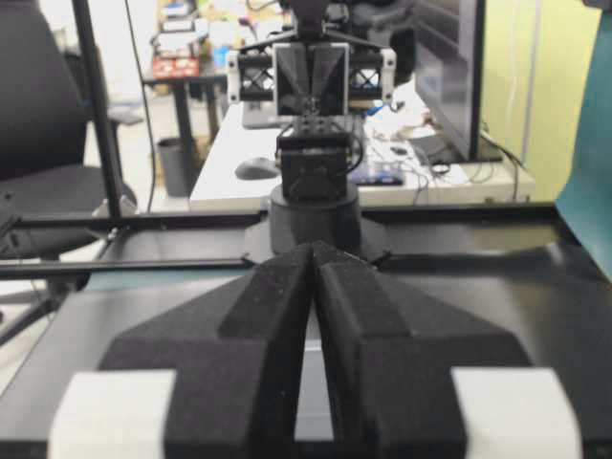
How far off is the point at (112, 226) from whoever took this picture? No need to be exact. ~3 ft
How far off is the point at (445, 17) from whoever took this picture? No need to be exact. ~4 ft
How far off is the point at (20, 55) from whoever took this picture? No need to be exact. ~5 ft
